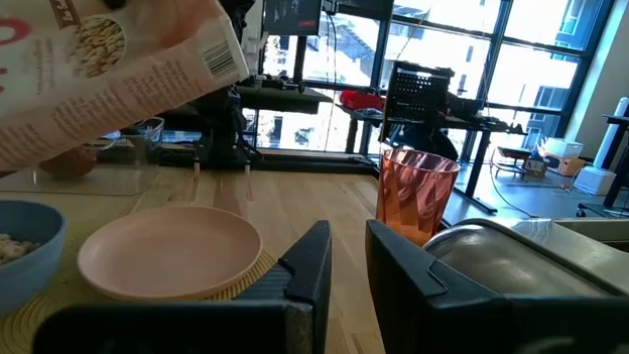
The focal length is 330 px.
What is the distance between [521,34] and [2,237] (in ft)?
16.12

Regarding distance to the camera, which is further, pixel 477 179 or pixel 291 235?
pixel 477 179

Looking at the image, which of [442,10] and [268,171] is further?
[442,10]

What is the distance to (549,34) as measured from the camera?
13.049 feet

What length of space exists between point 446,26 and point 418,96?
1.73m

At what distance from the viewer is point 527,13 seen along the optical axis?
3840mm

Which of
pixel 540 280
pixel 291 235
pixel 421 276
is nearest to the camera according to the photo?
pixel 421 276

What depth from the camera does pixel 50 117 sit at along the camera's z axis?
9.01 inches

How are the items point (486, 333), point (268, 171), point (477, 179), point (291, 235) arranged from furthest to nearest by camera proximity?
point (477, 179) → point (268, 171) → point (291, 235) → point (486, 333)

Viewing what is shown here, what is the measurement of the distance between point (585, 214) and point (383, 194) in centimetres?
395.2

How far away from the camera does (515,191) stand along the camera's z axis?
3.78m

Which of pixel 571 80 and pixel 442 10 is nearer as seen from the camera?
pixel 442 10

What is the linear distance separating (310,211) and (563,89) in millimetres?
5066

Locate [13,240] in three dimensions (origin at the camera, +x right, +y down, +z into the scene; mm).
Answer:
(-307, 65, 335)

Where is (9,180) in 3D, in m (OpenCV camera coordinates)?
(-0.493, 0.005, 0.530)

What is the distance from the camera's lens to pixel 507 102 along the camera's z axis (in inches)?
163.95

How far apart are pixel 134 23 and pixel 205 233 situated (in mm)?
287

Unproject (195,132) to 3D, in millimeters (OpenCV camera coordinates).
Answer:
(-367, -136, 1009)

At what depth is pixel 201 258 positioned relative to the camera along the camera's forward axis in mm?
404

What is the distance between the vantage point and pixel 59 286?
13.22 inches

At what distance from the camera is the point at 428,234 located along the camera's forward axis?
0.38m

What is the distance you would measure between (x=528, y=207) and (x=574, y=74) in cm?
219.7

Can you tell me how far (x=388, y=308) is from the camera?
0.08 meters
